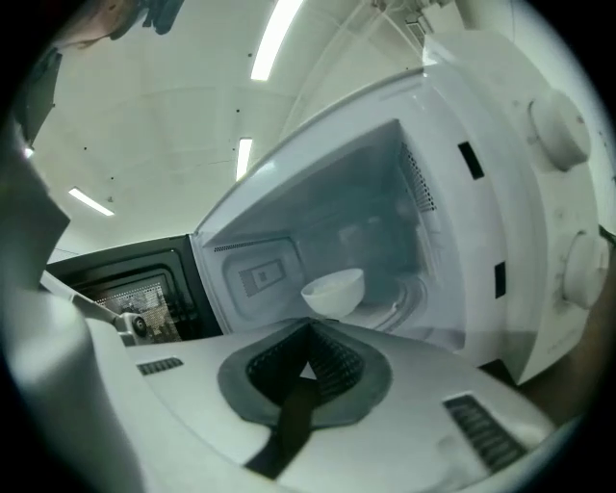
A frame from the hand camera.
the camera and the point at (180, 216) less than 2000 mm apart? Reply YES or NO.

NO

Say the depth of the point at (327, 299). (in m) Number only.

0.163

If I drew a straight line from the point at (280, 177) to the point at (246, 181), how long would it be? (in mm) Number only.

42

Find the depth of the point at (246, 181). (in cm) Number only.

13.1

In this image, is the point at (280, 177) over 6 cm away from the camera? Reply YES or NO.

YES

